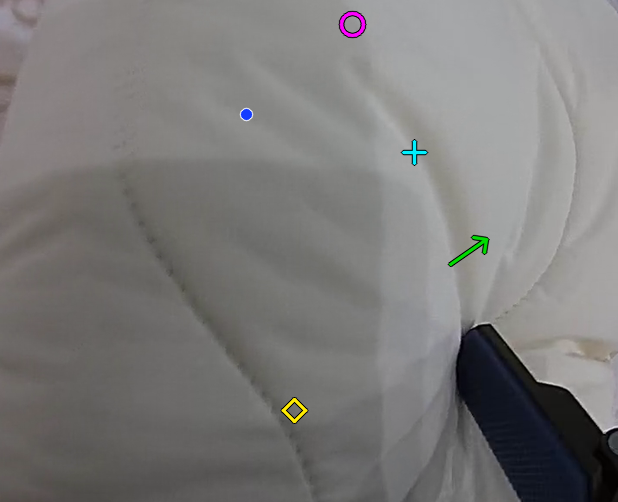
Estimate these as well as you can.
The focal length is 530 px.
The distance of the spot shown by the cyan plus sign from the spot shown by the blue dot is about 1.3in.
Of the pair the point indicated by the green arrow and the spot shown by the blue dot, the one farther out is the point indicated by the green arrow.
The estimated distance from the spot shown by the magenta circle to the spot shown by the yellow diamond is 2.5in.
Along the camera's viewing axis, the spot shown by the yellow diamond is 3.1in out.
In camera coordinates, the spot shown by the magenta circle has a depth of 3.4in.
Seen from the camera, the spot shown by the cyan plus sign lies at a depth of 3.7in.
